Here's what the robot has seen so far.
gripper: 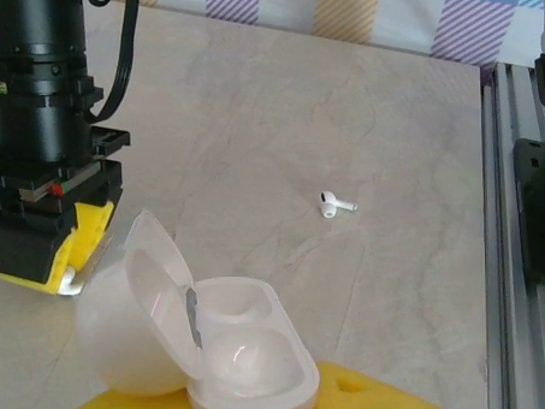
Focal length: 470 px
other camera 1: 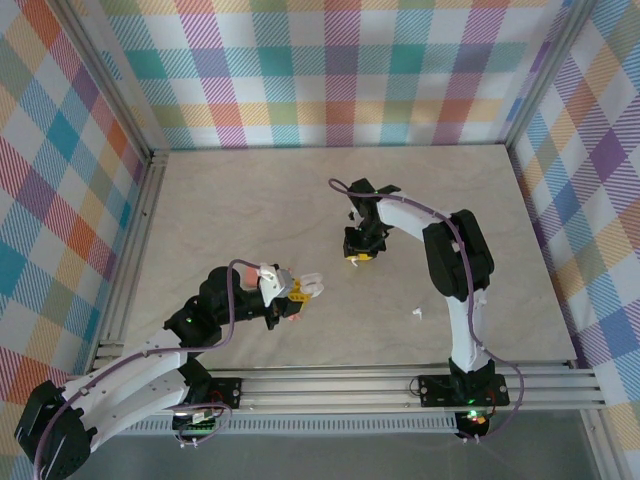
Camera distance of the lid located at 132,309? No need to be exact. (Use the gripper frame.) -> about 0.06 m
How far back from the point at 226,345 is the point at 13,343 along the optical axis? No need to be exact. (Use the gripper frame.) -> about 0.21 m
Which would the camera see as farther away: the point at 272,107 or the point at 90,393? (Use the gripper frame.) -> the point at 272,107
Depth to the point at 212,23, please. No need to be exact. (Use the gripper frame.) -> about 0.71 m
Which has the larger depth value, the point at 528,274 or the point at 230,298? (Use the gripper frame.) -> the point at 528,274
